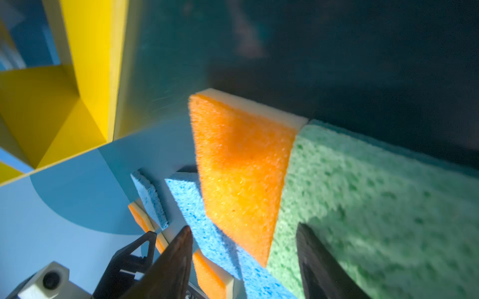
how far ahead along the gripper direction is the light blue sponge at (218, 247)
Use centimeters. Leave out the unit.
5.4
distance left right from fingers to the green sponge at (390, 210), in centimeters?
right 5.1
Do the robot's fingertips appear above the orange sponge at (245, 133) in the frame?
no
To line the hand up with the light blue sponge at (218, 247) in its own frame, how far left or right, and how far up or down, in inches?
left 0.9 / down 3.9
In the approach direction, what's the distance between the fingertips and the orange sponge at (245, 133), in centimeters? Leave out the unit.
1.8
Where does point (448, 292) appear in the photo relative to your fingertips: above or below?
below
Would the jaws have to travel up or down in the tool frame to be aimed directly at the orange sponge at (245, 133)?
up
